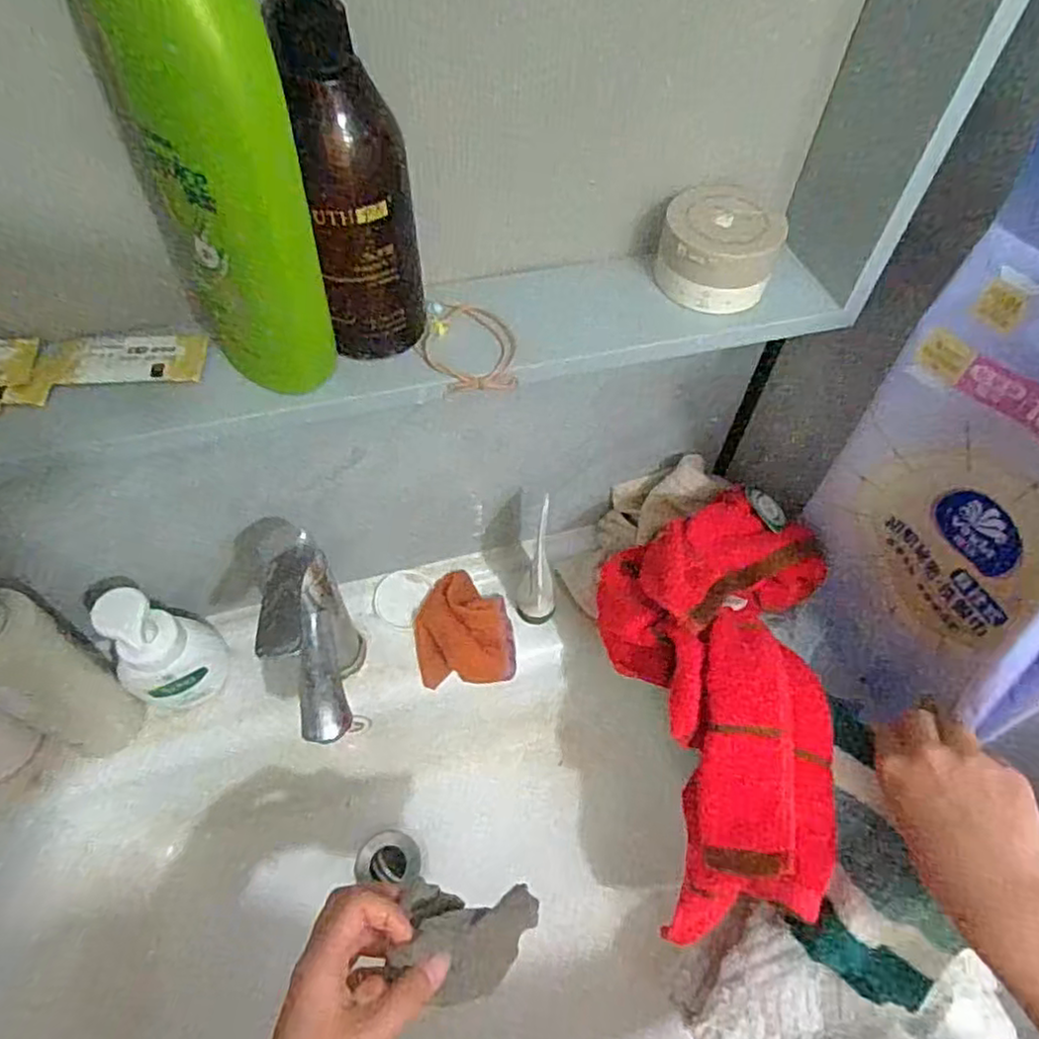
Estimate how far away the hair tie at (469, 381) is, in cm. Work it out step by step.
Edge pixels: (418, 348), (516, 348)
Real size: about 5.4 cm
Size in the image = 516 - 418 = 98 px
Focal length: about 680 px
Depth = focal length * real size / size in the image = 680 * 5.4 / 98 = 37.5 cm
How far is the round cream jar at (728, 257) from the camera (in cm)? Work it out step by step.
Edge pixels: (656, 249), (781, 249)
Real size: about 7.3 cm
Size in the image = 781 - 656 = 125 px
Depth = focal length * real size / size in the image = 680 * 7.3 / 125 = 39.7 cm
